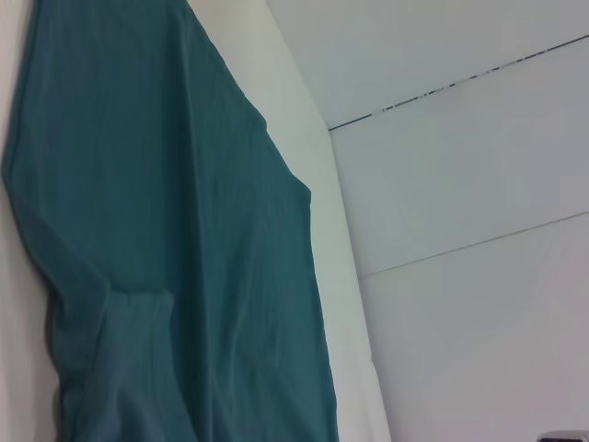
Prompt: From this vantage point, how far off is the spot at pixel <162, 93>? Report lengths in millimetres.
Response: 463 millimetres

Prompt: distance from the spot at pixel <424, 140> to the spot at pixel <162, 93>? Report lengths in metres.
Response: 0.846 metres

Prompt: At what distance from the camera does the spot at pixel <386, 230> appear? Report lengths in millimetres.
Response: 1145 millimetres

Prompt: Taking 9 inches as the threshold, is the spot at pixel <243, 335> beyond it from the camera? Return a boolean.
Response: True

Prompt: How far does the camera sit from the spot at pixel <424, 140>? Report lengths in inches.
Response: 47.5 inches

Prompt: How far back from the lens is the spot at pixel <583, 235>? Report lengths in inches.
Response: 39.2 inches

